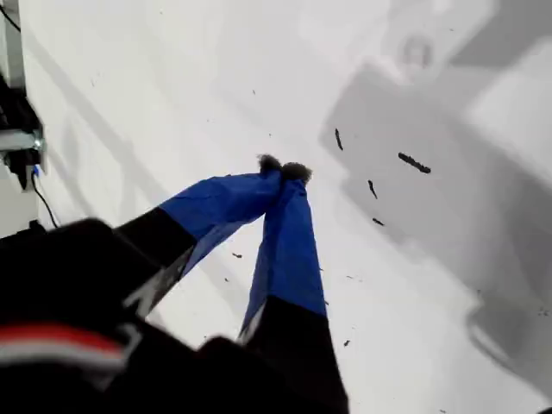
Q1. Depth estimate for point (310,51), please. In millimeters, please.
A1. 186 mm or so.

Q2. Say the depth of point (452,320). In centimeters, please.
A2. The depth is 17 cm.

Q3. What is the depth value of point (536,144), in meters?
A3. Roughly 0.14 m from the viewpoint.

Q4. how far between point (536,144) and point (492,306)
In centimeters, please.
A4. Roughly 6 cm.

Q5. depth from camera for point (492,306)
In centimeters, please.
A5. About 16 cm.

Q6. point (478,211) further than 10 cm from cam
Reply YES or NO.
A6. YES

